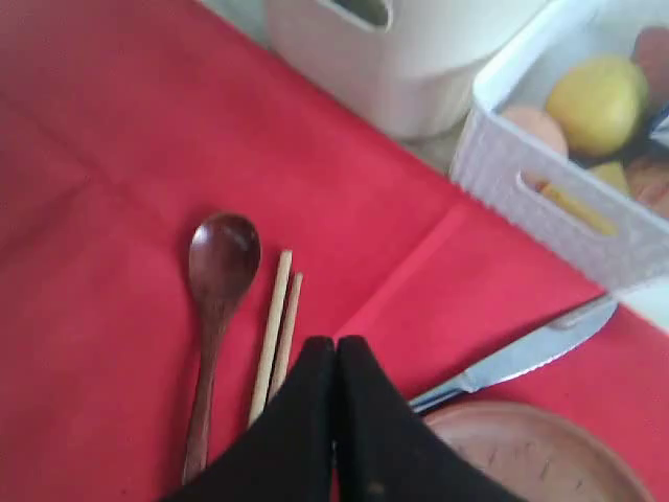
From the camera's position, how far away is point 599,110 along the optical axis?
11.71 inches

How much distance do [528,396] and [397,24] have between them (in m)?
0.196

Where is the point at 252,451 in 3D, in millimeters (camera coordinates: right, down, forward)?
(-11, 31, 72)

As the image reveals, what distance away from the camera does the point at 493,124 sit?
248mm

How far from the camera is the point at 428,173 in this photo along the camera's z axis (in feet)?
1.045

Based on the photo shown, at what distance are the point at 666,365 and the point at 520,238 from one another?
9.9 centimetres

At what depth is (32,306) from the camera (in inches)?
10.80

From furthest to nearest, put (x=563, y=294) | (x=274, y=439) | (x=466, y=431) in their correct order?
(x=563, y=294) > (x=466, y=431) > (x=274, y=439)

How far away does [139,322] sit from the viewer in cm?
27.4

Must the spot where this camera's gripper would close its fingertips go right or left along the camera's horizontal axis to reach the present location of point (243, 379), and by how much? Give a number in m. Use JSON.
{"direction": "left", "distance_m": 0.047}

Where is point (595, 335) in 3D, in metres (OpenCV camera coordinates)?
(0.143, 0.057, 0.282)

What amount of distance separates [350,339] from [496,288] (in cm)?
19.6

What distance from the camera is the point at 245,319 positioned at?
0.910 ft

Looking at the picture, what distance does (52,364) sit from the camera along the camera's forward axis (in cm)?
26.3

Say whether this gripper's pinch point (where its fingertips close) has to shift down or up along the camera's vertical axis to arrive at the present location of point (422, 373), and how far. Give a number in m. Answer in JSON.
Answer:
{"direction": "down", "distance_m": 0.041}

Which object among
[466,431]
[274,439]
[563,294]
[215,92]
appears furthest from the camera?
[215,92]

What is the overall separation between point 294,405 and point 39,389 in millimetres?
227

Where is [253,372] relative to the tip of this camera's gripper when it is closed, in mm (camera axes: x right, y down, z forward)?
(-42, 40, 146)

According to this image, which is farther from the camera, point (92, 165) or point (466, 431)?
point (92, 165)

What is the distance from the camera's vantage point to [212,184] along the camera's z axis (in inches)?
12.21

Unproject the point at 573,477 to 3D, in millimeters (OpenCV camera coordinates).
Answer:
(114, 116, 245)

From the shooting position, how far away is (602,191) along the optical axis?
0.229 m

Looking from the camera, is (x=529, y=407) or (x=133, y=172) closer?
(x=529, y=407)

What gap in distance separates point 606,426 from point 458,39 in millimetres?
205

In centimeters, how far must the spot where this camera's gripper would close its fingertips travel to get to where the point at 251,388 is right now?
15.6

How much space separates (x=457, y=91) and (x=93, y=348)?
238 mm

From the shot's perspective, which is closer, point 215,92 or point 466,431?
point 466,431
